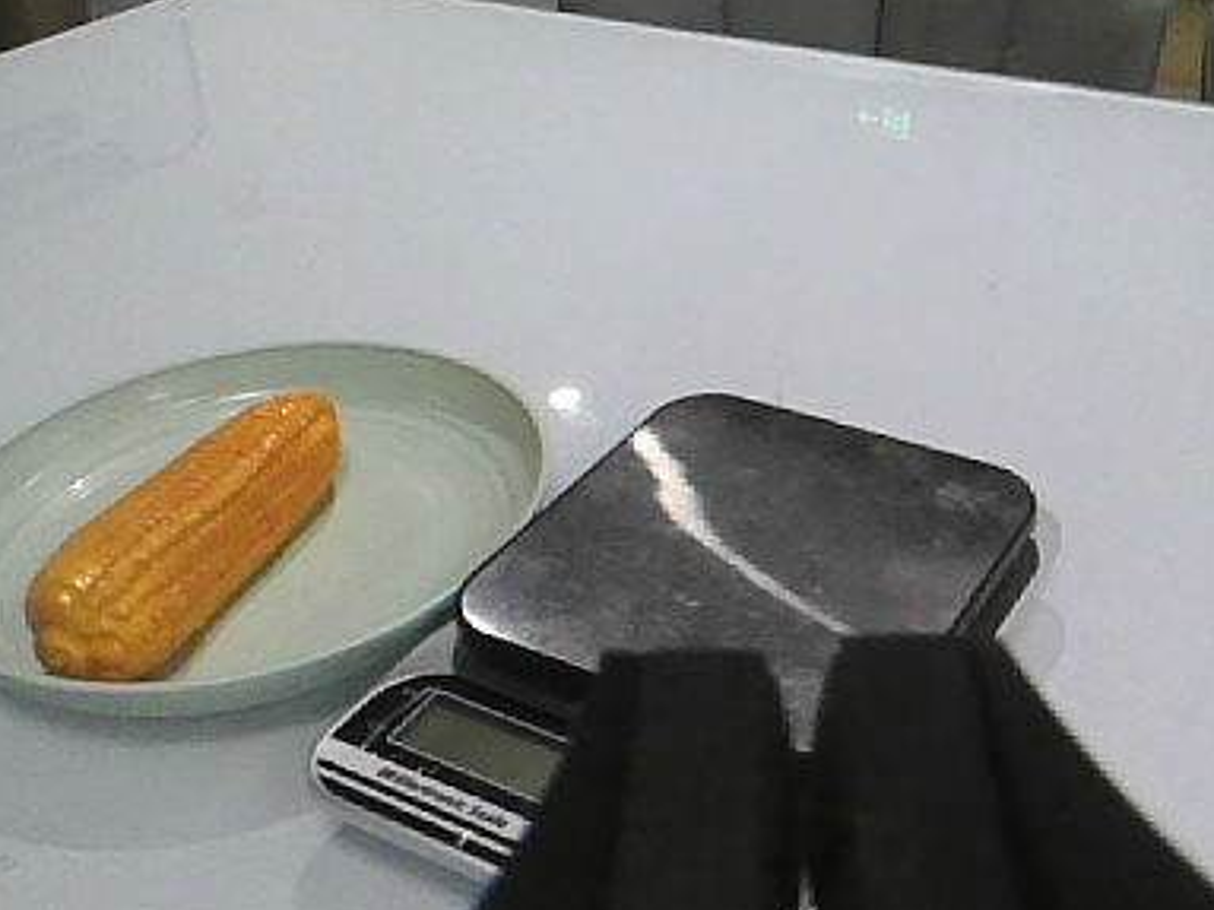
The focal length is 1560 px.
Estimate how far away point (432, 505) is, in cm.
53.9
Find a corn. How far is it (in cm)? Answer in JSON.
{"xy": [144, 578], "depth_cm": 45.5}
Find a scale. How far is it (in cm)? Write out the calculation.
Position in the image: (743, 527)
Opposite edges: (352, 822), (934, 451)
Span in pixels = sqrt((934 - 352)**2 + (822 - 451)**2) = 690 px
True span ~ 20.7 cm
Depth = focal length * true span / span in pixels = 1560 * 20.7 / 690 = 46.8 cm
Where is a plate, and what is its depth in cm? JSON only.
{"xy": [439, 480], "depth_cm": 55.2}
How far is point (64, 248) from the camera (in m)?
0.756
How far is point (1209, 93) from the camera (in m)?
1.076
